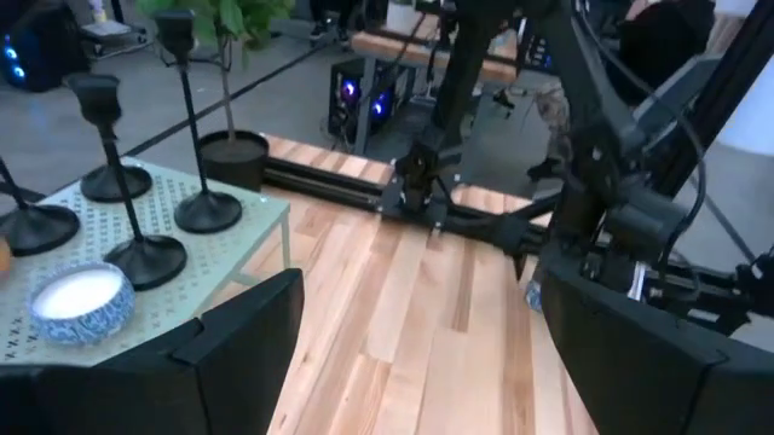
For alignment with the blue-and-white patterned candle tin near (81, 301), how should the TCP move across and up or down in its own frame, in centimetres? left by 24.7 centimetres / down by 10.4 centimetres
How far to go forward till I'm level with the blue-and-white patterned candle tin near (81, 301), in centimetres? 16.0 centimetres
